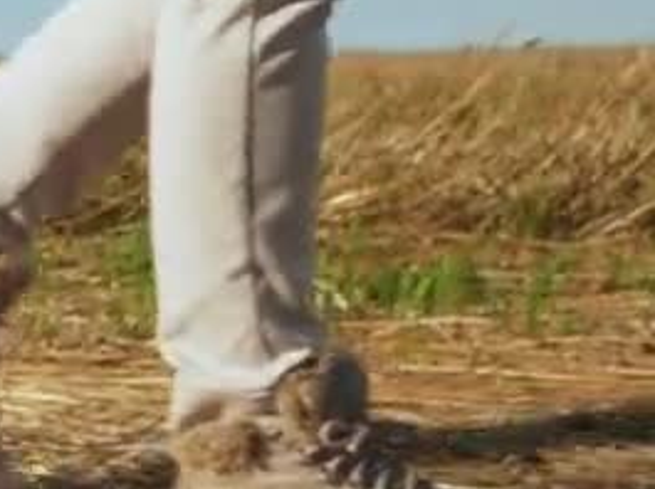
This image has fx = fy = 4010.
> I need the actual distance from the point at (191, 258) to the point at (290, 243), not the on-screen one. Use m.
Looks like 0.077 meters.
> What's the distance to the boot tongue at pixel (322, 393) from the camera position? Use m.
It's about 3.075 meters away.
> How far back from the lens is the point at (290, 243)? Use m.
Estimated at 3.065 meters.
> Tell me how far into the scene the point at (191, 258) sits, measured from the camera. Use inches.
Roughly 120.5 inches.
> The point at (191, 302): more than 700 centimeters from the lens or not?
no
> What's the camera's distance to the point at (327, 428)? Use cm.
Maybe 307.9 centimeters.
